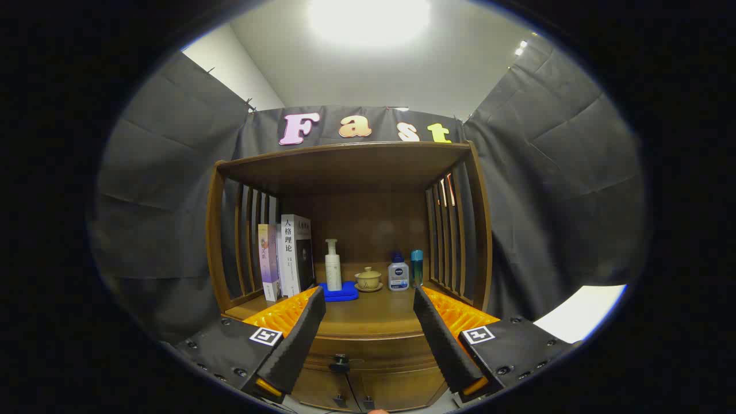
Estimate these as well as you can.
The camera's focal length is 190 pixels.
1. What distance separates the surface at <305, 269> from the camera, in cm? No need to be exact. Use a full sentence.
From the lens, the surface at <305, 269> is about 50 cm away.
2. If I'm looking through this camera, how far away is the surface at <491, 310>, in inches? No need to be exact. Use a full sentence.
From the lens, the surface at <491, 310> is about 32 in away.
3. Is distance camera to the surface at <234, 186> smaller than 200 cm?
yep
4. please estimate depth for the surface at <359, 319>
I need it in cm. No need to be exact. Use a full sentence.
The camera sees the surface at <359, 319> at a depth of 35 cm.
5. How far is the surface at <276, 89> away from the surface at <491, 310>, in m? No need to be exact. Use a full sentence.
The direct distance between the surface at <276, 89> and the surface at <491, 310> works out to 3.73 m.
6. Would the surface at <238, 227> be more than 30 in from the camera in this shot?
nope
